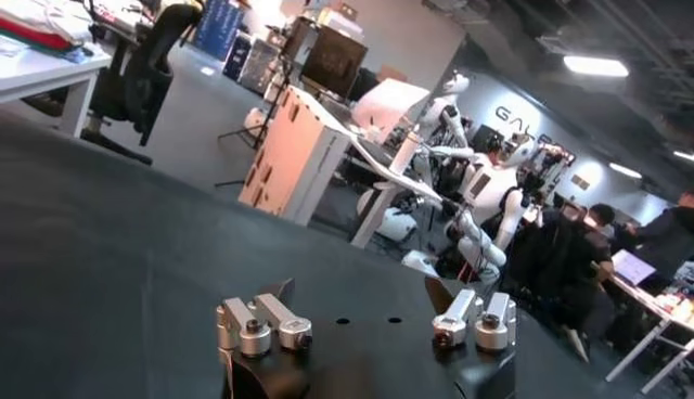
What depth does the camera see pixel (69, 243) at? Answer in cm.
35.3 cm
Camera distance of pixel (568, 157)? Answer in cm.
246.1 cm
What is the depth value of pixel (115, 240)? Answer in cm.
38.9 cm
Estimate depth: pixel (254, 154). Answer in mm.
3443 mm
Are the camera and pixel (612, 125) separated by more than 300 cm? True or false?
true
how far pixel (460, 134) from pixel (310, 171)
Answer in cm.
197.1 cm
